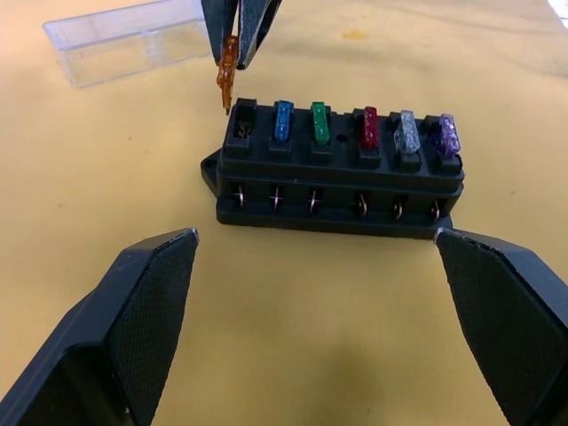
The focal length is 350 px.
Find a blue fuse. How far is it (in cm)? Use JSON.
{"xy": [285, 106], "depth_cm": 13.9}
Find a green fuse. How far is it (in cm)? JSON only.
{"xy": [318, 106], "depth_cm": 13.9}
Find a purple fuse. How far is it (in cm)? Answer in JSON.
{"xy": [448, 145], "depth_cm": 12.8}
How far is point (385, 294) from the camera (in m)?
0.126
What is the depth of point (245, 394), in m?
0.102
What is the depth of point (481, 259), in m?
0.079
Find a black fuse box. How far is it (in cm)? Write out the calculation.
Position in the image: (295, 184)
Endpoints: (204, 158), (461, 180)
Size in the image = sqrt((461 - 204)**2 + (180 - 158)**2) = 258 px
Physical size ~ 10.5 cm
Depth = focal length * physical size / size in the image = 350 * 10.5 / 258 = 14.2 cm
